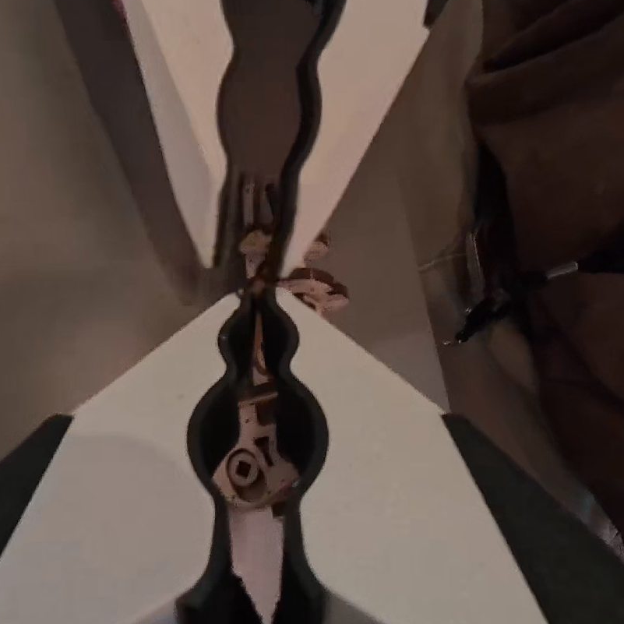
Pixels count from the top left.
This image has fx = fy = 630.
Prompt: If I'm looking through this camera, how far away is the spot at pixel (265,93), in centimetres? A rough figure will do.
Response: Somewhere near 22 centimetres.

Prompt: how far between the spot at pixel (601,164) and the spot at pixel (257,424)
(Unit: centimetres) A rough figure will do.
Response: Around 25 centimetres.

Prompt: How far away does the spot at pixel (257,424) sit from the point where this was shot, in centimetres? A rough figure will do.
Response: Its depth is about 18 centimetres.

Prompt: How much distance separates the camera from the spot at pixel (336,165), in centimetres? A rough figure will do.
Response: Close to 15 centimetres.

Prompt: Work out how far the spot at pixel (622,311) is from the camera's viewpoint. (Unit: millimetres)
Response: 335 millimetres or so.

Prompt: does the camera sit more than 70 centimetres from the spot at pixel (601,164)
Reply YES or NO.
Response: NO

